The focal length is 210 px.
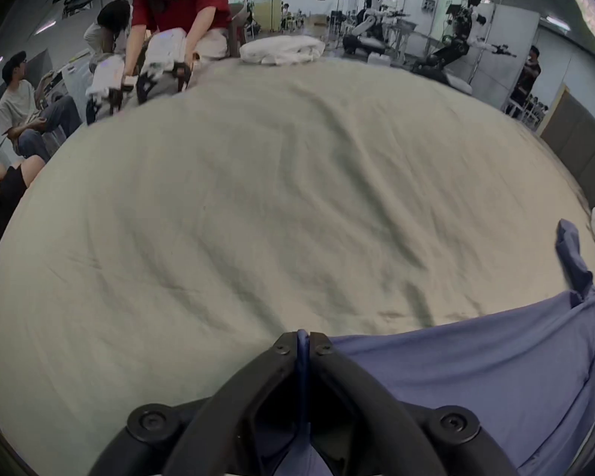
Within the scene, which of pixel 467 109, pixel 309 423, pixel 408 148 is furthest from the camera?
pixel 467 109

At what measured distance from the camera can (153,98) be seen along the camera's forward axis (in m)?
0.372

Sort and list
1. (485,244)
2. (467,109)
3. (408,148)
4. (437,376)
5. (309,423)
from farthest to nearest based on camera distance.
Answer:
(467,109) → (408,148) → (485,244) → (437,376) → (309,423)

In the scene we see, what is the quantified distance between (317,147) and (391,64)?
3.599 metres

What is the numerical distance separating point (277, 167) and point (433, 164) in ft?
0.634

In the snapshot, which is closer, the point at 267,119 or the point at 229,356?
the point at 229,356

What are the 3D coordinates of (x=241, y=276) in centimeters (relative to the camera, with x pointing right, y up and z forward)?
(-3.9, -2.7, 14.3)

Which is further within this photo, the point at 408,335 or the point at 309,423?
the point at 408,335

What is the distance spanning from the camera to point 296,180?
0.634 feet

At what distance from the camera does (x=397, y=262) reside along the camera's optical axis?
0.492 ft

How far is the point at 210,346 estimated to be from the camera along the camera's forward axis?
118 mm

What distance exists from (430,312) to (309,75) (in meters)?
0.502

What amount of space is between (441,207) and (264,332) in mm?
200

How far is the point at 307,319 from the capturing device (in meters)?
0.129

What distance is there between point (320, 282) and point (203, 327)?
85 millimetres

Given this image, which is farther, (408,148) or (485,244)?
(408,148)

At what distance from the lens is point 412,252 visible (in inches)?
6.09

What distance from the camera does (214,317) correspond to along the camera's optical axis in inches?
5.03

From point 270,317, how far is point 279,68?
1.835 ft

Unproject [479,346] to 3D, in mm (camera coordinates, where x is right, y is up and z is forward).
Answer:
(140, -83, 108)

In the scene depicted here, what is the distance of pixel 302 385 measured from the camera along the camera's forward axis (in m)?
0.084

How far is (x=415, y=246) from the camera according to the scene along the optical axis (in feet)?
0.518

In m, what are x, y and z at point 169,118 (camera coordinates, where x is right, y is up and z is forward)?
(-0.221, 0.206, 0.285)
